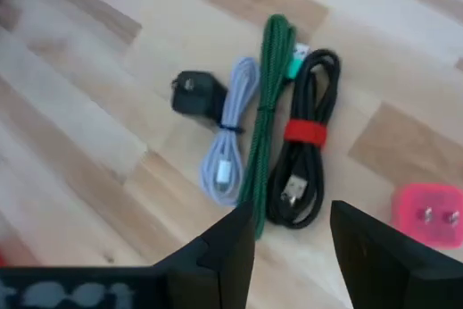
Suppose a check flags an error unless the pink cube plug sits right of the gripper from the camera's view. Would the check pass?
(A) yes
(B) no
A
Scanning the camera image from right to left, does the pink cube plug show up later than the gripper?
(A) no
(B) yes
A
